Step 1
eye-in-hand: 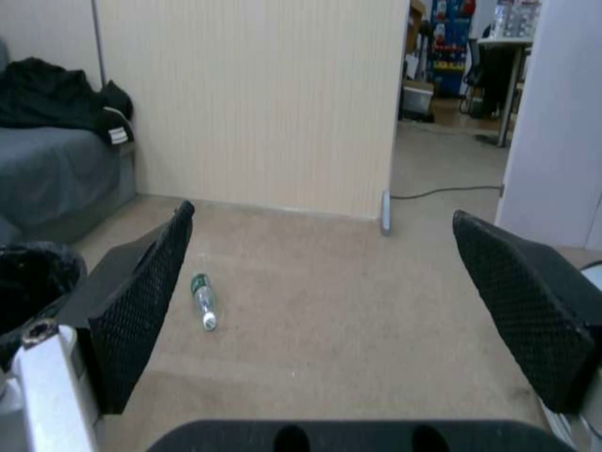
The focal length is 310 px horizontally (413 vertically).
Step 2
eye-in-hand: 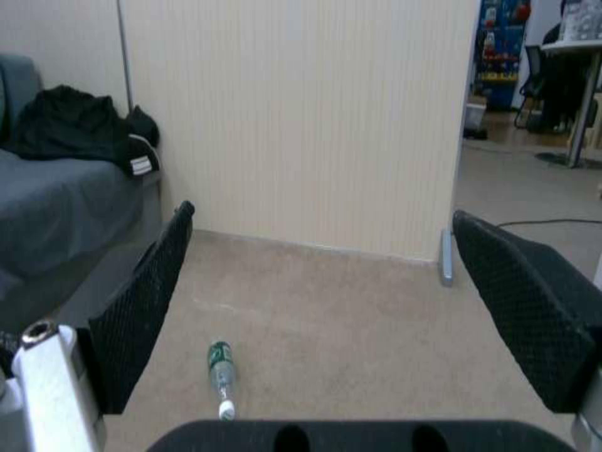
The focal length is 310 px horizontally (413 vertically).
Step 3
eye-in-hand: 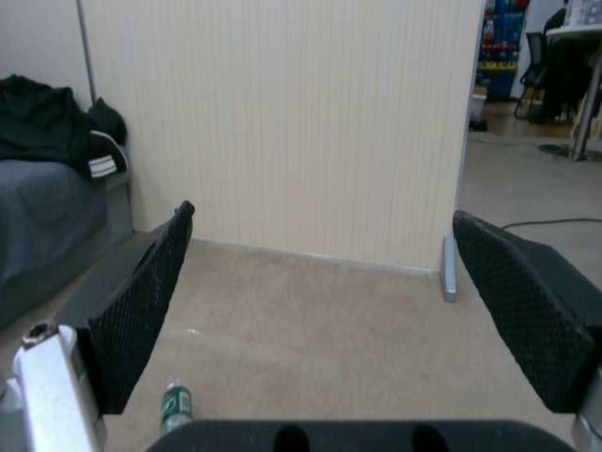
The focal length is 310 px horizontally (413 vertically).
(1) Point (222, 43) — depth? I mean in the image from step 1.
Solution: 1.3 m
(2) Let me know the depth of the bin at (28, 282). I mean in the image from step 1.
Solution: 0.6 m
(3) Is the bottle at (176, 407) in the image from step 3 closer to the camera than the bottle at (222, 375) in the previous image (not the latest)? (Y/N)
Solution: Y
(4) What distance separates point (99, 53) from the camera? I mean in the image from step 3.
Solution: 1.1 m
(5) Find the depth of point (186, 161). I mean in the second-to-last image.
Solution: 1.3 m
